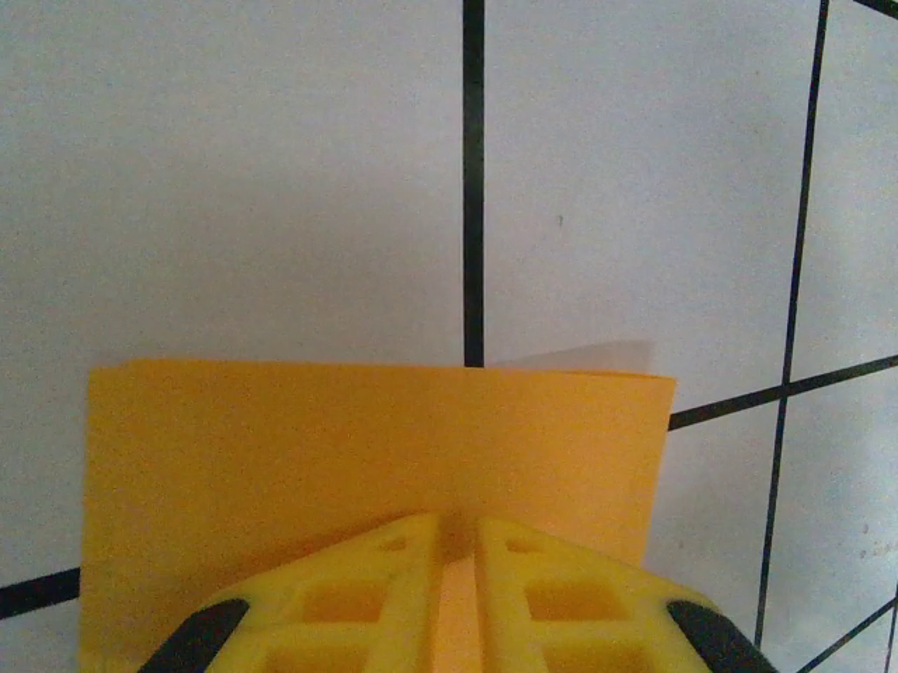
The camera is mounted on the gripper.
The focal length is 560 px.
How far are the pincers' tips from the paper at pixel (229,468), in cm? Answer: My estimate: 4.1 cm.
